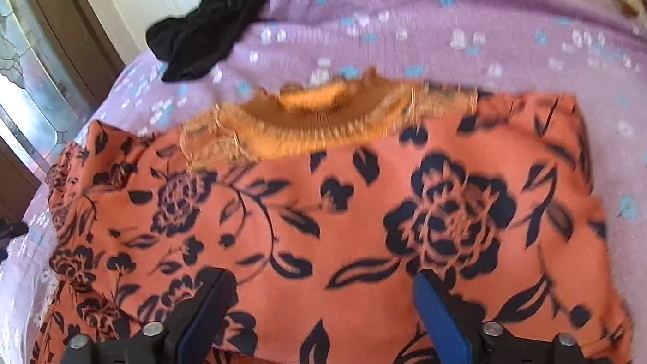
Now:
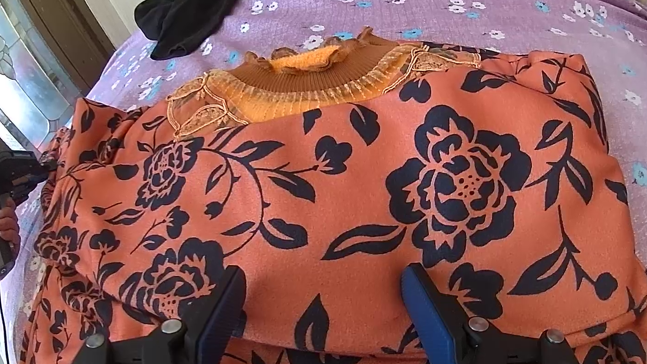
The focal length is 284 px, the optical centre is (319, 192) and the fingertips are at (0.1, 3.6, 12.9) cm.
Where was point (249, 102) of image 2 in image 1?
[260, 138]
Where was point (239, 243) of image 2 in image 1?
[251, 273]
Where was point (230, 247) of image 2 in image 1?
[242, 276]
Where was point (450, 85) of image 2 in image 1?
[446, 130]
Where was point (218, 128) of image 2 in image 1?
[230, 163]
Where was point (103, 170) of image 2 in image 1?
[118, 194]
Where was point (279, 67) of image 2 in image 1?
[288, 104]
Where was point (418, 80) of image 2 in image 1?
[416, 126]
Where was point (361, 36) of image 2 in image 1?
[365, 76]
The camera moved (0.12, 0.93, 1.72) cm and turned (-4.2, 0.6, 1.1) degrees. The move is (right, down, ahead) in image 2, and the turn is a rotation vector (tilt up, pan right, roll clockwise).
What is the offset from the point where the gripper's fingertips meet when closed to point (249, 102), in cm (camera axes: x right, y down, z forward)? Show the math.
In image 1: (260, 138)
Lens distortion: too large to triangulate
Depth by eye ≈ 21.1 cm
Right of the camera ≈ -5.5 cm
Down from the camera ≈ -7.1 cm
Offset = (right, down, depth) − fingertips = (-5.5, -7.1, 21.1) − (0.1, 3.6, 12.9) = (-5.6, -10.7, 8.2) cm
If I closed now, would that point be between the fingertips? no
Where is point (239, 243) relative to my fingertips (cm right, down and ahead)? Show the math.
In image 1: (251, 273)
Lens distortion: small
Without the rotation = (251, 273) rotated by (4.2, -0.6, -1.1) degrees = (250, 252)
Parallax in x = 250 − 239 = 11 px
Pixels from centre = 250 − 319 = -69 px
Depth = (focal length × move right − pixels from centre × move ahead) ÷ parallax = (284 × 0.12 − (-69) × 1.72) ÷ 11 = (34.08 − (-118.68)) ÷ 11 = 152.76 ÷ 11 = 13.9 cm
Right of the camera ≈ -4.1 cm
Down from the camera ≈ 2.6 cm
Offset = (right, down, depth) − fingertips = (-4.1, 2.6, 13.9) − (0.1, 3.6, 12.9) = (-4.2, -1.0, 1.0) cm
If I closed now, would that point be between the fingertips? maybe
